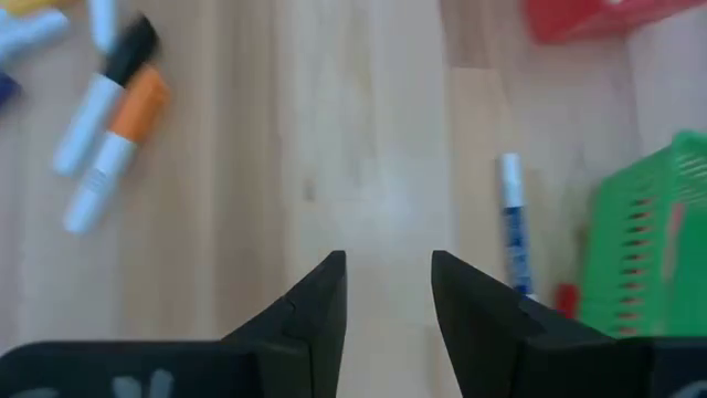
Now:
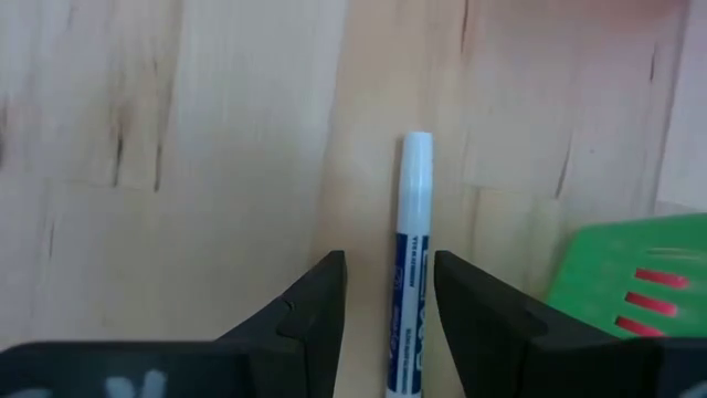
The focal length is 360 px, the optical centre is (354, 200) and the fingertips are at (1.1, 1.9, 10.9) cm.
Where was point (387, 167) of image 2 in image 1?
[490, 175]
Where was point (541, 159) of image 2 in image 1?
[567, 150]
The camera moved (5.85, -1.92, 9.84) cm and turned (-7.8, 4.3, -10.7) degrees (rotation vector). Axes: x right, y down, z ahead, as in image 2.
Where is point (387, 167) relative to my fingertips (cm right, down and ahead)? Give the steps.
Match in image 1: (490, 175)
Lens distortion: small
Corrected for the turn = (490, 175) rotated by (7.8, -4.3, 10.7) degrees = (468, 150)
Parallax in x = 468 - 387 = 81 px
Pixels from centre = 468 - 354 = 114 px
Depth = (focal length * move right - pixels from centre * move ahead) / parallax = (360 * 5.85 - 114 * 9.84) / 81 = (2106 - 1121.76) / 81 = 984.24 / 81 = 12.2 cm
Right of the camera = (x - centre x) * depth / focal length = (387 - 354) * 12.2 / 360 = 1.1 cm
Down from the camera = (y - centre y) * depth / focal length = (167 - 200) * 12.2 / 360 = -1.1 cm
Offset = (right, down, depth) - fingertips = (1.1, -1.1, 12.2) - (1.1, 1.9, 10.9) = (0.0, -3.0, 1.3) cm
Would closing now pinch that exact spot? no
